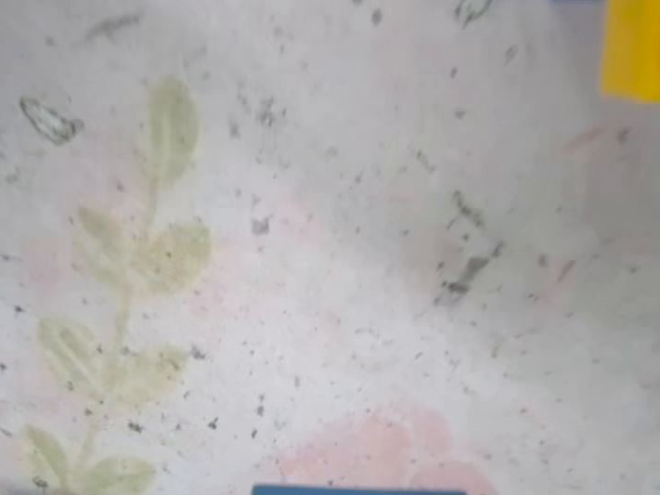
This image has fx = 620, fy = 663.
1. Checking: how far is the spot at pixel (23, 172) from my camera right now? Use mm. No need to be exact. Just the number.
159
2. What distance is the spot at pixel (210, 114) from the camera at? Use mm. No need to be exact. Just the number.
151
3. Please verify whether the lens is less than 97 mm from the spot at pixel (469, 471). Yes or no?
No.
